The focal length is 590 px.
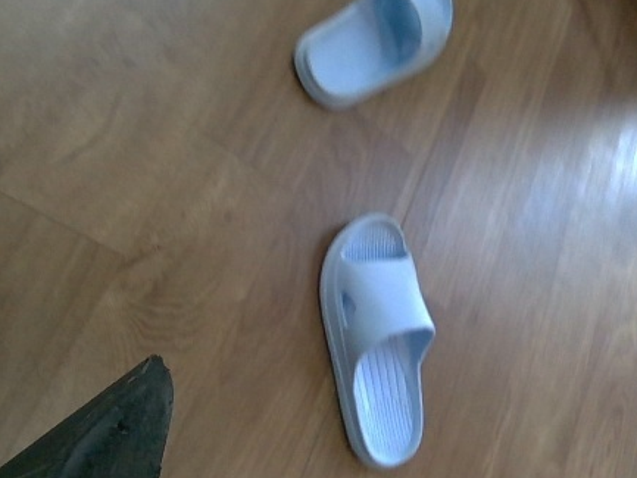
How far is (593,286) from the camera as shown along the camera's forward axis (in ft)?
2.58

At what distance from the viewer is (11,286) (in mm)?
444

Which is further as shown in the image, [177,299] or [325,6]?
[325,6]

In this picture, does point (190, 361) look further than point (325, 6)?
No

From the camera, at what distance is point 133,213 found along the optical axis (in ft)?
1.61

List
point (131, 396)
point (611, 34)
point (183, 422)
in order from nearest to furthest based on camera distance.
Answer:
point (131, 396), point (183, 422), point (611, 34)

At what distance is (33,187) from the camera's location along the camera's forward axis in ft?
1.51

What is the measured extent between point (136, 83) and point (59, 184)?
0.349 ft

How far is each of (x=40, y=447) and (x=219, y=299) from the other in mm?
445

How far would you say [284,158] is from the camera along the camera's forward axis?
0.56 m

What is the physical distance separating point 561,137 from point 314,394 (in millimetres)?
504

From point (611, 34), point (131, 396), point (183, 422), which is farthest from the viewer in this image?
point (611, 34)

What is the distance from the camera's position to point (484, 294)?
677 millimetres

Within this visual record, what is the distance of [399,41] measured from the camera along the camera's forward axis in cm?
60.8

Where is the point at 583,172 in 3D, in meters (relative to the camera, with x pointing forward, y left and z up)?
(0.806, -0.372, 0.093)

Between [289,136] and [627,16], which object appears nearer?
[289,136]

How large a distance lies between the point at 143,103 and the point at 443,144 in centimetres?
33.7

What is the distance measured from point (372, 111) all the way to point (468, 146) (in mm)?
141

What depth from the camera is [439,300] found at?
638mm

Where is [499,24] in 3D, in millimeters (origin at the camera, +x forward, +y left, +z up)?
(756, -235, 279)

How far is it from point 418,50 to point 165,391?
560 millimetres

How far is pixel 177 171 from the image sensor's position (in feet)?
1.68

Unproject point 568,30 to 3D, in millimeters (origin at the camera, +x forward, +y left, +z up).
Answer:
(840, -365, 304)
